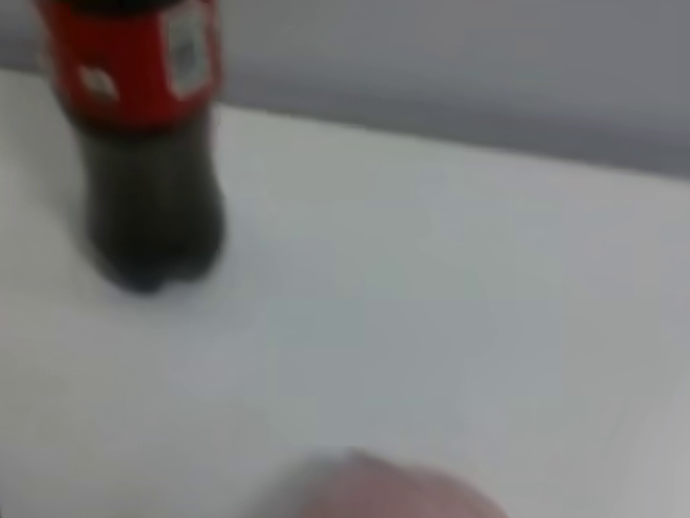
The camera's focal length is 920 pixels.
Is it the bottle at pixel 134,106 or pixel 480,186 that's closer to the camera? the bottle at pixel 134,106
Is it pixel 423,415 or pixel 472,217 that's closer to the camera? pixel 423,415
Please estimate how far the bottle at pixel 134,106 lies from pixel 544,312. 8.5 inches
